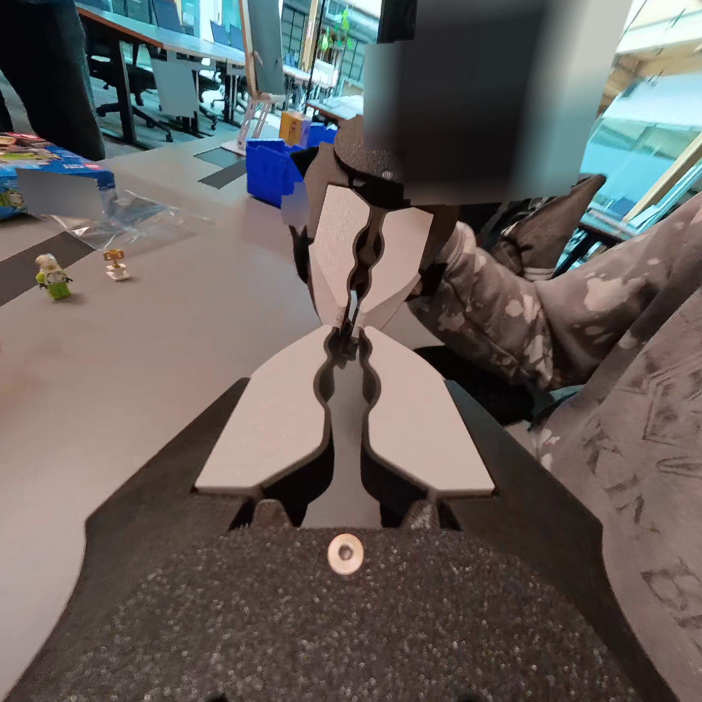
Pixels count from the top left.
- Given the spot at (132, 525) and the grey table @ (151, 361), return the one farther from the camera.
= grey table @ (151, 361)
- I'd like to know how much farther the plastic bag @ (125, 220) is than the spot at (693, 420) from where the camera is. Report lengths in cm. Just the number.
= 19.6
- distance from camera to the green minifigure @ (55, 277)? Report lengths in cm. Just the number.
= 28.0
- What's the distance between the grey table @ (151, 361) and the green minifigure @ (55, 277)? Report lengths in cm. Just the number.
= 12.5
- Compare the depth of the spot at (299, 460) and the spot at (600, 288); which is closer to the camera?
= spot at (299, 460)
- So how far away from us is the spot at (642, 279) in this picture? Report lengths in cm. Just the number.
= 27.7
- Between the spot at (212, 139) and the spot at (99, 338), which is at greater depth?
= spot at (212, 139)
